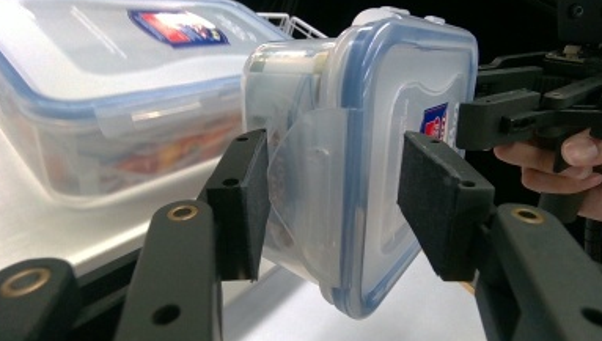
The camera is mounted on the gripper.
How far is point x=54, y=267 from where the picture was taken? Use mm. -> Approximately 61 mm.
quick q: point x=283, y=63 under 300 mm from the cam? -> Yes.
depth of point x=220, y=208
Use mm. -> Its depth is about 82 mm.
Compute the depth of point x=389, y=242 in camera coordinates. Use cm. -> 13.9 cm.
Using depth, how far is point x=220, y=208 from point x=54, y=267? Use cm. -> Best guess: 3.3 cm.
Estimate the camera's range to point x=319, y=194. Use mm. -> I'd say 111 mm.
